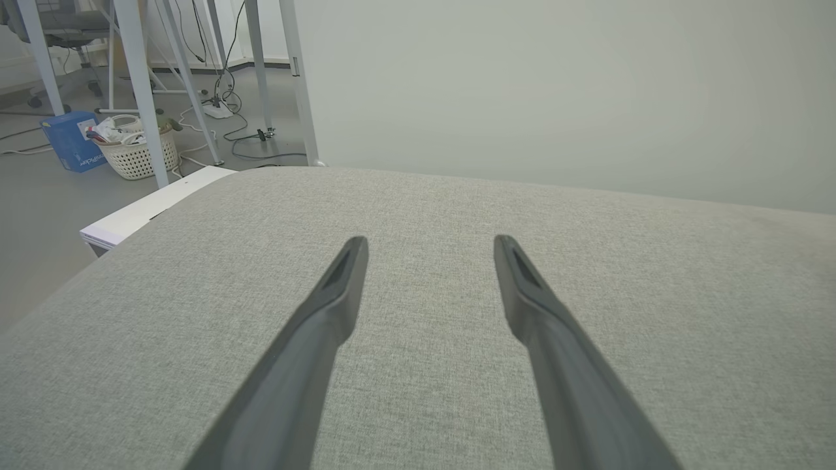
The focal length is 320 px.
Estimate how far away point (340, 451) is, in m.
0.159
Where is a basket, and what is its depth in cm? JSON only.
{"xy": [128, 157], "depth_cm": 107.7}
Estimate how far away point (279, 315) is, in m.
0.223
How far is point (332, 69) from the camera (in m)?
0.594
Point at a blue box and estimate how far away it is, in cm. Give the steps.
Location: (80, 154)
Edges: (65, 113), (86, 169)
Span in the image = sqrt((86 - 65)^2 + (169 - 113)^2) = 60 px
Actual span ≈ 21.0 cm
Distance = focal length * actual span / span in the image = 320 * 21.0 / 60 = 112.0 cm
